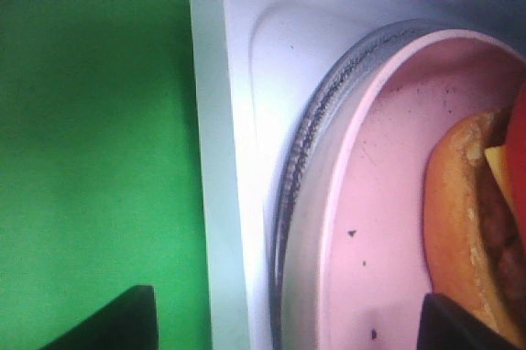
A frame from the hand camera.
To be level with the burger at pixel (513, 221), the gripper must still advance 29 mm.
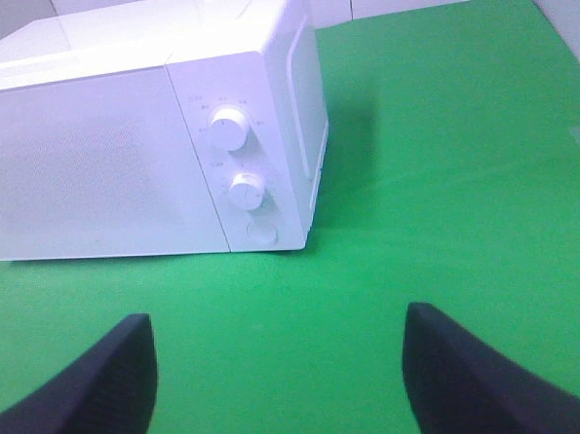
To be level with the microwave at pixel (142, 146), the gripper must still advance 394 mm.
